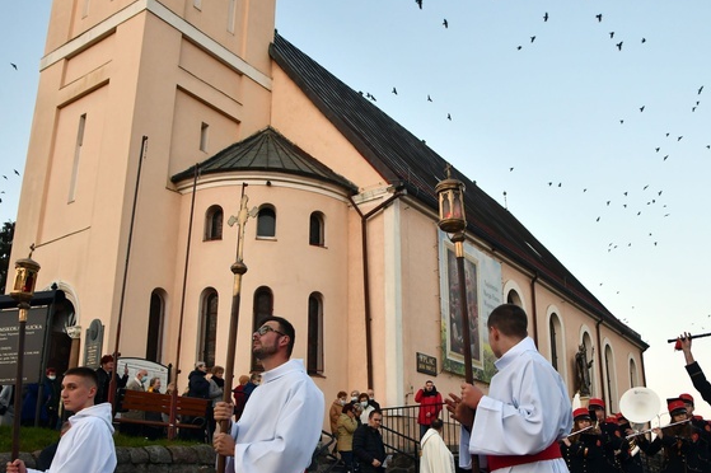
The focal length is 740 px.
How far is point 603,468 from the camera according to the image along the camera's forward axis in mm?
10034

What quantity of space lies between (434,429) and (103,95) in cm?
1391

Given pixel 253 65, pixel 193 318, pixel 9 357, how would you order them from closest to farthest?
pixel 9 357
pixel 193 318
pixel 253 65

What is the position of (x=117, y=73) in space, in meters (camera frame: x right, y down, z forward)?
(-6.44, -4.43, 20.70)

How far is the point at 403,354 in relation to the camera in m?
18.6

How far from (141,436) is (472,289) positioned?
12914mm

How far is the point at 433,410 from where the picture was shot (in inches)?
595

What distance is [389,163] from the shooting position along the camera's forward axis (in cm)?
2137

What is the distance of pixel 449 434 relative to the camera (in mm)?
19574

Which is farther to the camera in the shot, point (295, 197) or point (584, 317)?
point (584, 317)

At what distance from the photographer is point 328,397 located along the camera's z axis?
1856cm

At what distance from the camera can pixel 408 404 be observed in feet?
60.0

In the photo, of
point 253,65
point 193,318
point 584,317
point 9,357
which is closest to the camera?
point 9,357

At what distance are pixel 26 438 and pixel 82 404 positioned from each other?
4.34 meters

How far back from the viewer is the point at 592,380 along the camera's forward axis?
100 feet

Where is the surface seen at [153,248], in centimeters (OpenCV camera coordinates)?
(-513, 32, 1911)

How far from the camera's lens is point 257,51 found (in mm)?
24420

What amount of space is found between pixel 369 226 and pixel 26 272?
1361cm

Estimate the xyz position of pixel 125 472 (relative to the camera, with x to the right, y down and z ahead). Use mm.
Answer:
(-2904, 2985, 9398)

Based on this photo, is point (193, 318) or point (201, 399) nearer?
point (201, 399)

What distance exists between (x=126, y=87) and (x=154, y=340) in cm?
681

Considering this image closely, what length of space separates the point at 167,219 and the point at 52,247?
3.41m

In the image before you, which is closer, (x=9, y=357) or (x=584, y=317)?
(x=9, y=357)
